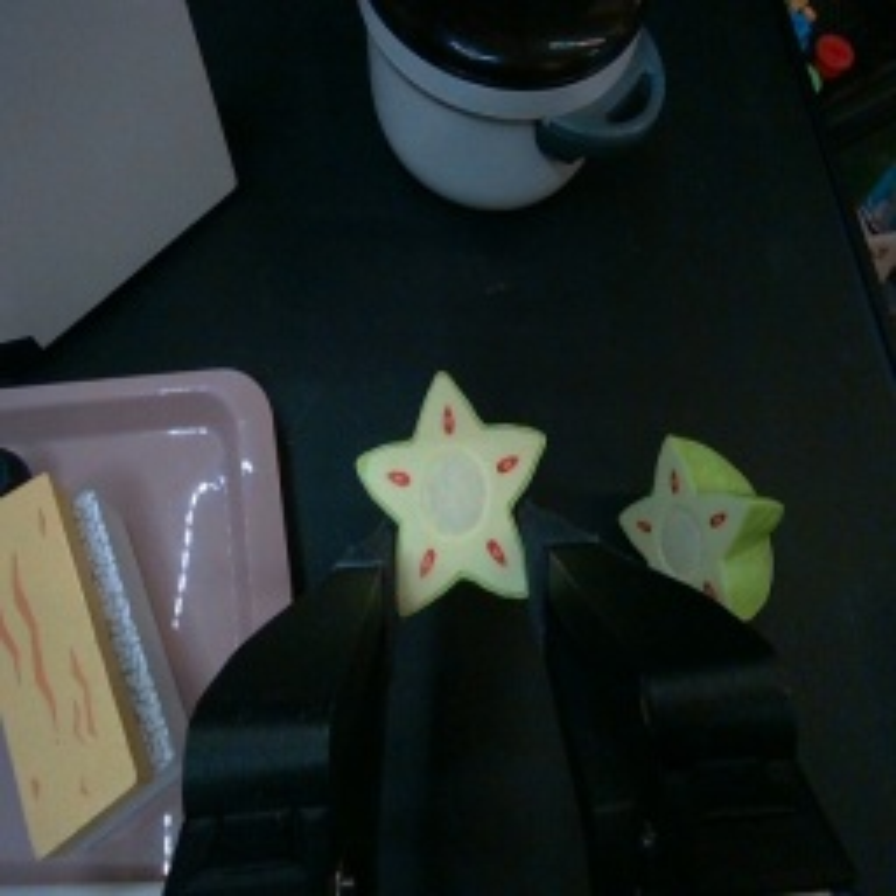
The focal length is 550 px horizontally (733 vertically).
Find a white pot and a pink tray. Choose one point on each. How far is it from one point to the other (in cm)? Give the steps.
White pot: at (509, 89), depth ≈ 19.9 cm
Pink tray: at (155, 439), depth ≈ 20.3 cm
Difference across the image ≈ 16.3 cm
Depth difference = 20.3 − 19.9 = 0.4 cm
Distance = √(difference across the image² + depth difference²) = √(16.3² + 0.4²) = 16.3 cm
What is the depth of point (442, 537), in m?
0.13
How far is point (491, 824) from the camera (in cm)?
17.2
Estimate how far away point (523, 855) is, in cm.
17.0
